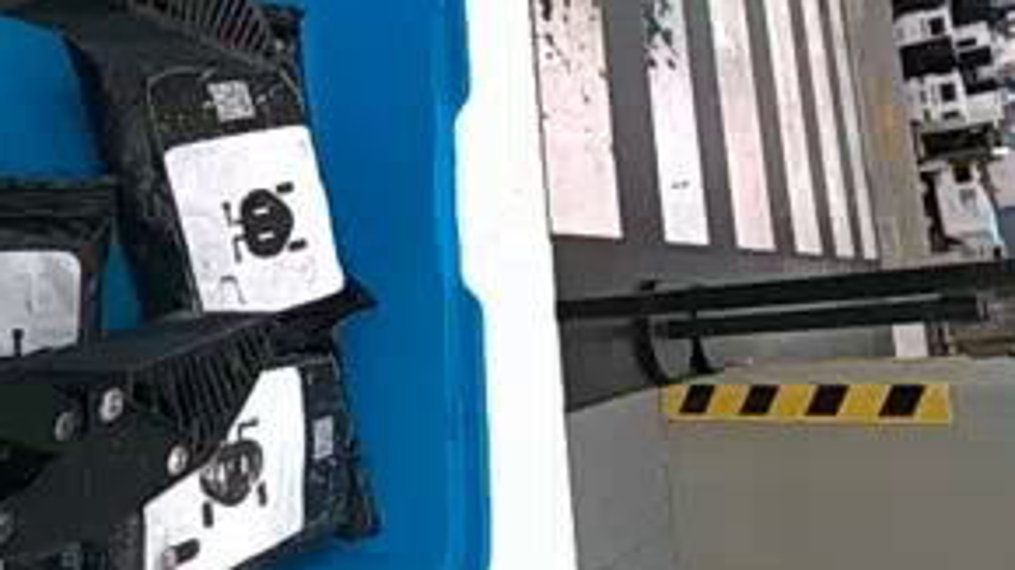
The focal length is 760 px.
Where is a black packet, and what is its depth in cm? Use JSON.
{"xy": [201, 127], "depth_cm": 26.0}
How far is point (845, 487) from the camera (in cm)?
192.7
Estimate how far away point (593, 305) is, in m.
1.619
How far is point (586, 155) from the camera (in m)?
2.130
